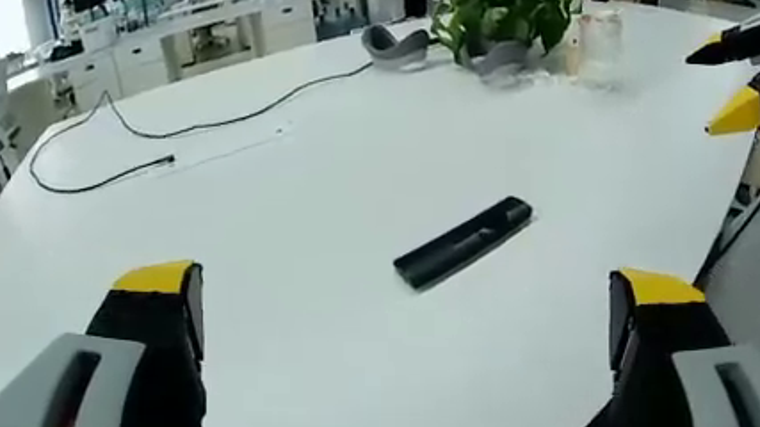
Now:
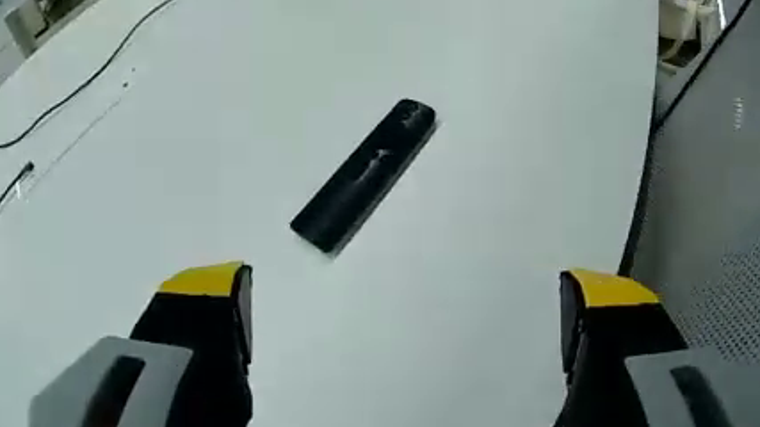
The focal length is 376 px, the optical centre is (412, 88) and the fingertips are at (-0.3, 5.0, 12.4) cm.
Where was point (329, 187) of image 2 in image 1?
[433, 244]
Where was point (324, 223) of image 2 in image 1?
[421, 268]
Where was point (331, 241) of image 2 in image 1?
[422, 281]
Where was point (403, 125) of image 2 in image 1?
[505, 214]
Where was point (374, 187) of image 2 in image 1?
[470, 252]
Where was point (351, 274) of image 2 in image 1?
[430, 309]
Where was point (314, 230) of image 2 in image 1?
[411, 270]
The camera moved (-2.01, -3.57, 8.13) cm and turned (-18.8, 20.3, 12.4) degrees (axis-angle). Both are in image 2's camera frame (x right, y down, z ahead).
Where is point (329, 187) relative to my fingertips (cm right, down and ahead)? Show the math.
Same point in image 1: (433, 244)
Lens distortion: too large to triangulate
Estimated depth ≈ 27.1 cm
Right of the camera ≈ -6.2 cm
Down from the camera ≈ 7.5 cm
Offset = (right, down, depth) - fingertips = (-6.2, 7.5, 27.1) - (-0.3, 5.0, 12.4) = (-5.9, 2.5, 14.7) cm
Would closing now pinch that exact spot? no
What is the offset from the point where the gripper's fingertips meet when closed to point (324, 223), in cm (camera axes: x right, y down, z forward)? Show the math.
Same point in image 1: (421, 268)
Lens distortion: too large to triangulate
Estimated depth ≈ 24.7 cm
Right of the camera ≈ -6.1 cm
Down from the camera ≈ 9.5 cm
Offset = (right, down, depth) - fingertips = (-6.1, 9.5, 24.7) - (-0.3, 5.0, 12.4) = (-5.8, 4.5, 12.3) cm
Would closing now pinch that exact spot? no
